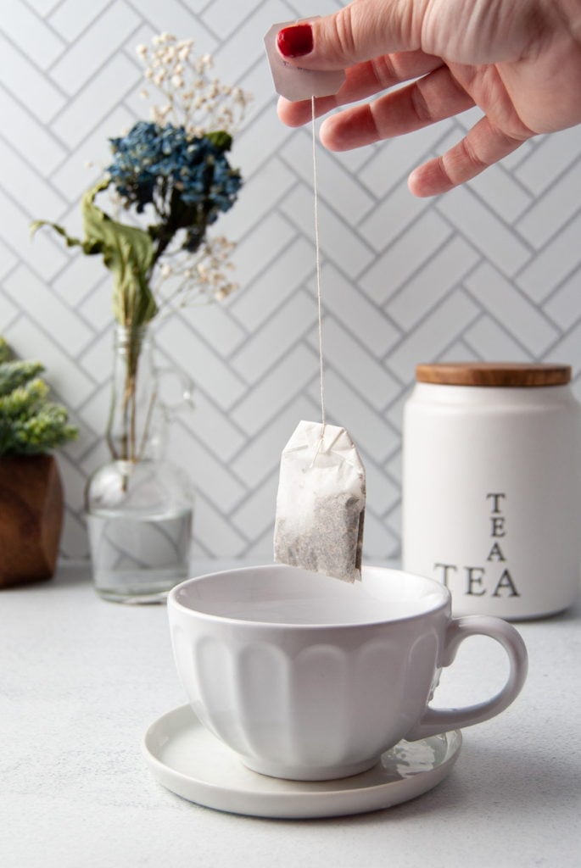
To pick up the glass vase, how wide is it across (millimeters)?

63 mm

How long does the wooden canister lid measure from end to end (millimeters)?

87 mm

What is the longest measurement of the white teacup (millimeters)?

133 mm

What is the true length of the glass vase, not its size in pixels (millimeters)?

170 mm

